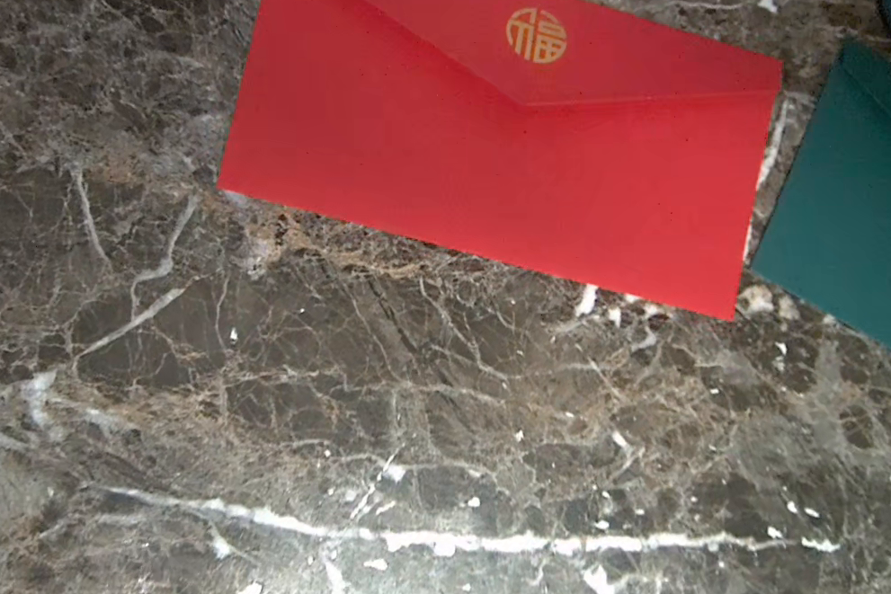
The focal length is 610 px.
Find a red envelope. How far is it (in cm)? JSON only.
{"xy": [460, 109], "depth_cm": 25.1}
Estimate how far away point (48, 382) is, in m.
0.230
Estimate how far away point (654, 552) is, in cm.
25.4
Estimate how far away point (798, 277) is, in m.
0.265
